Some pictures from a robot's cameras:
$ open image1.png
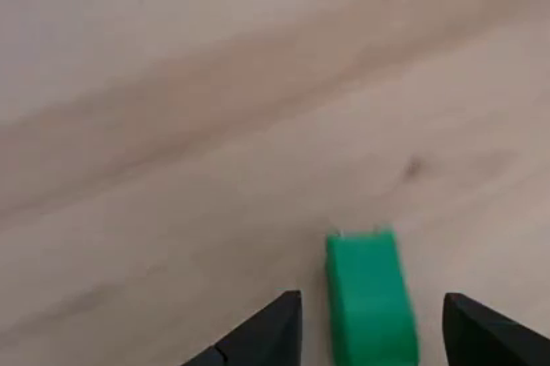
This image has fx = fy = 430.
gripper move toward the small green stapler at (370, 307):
Left 0.3 cm, up 0.5 cm, back 0.5 cm.
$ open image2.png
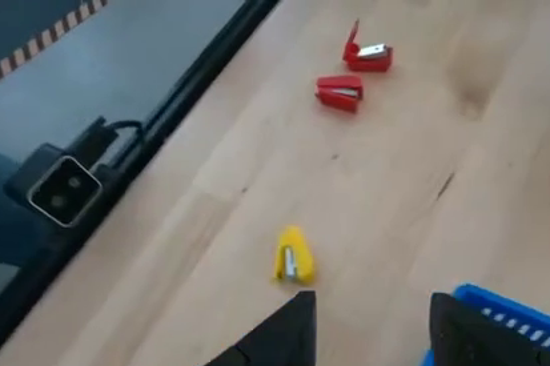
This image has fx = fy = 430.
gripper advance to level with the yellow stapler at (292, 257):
17.5 cm.
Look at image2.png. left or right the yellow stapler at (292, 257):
Left.
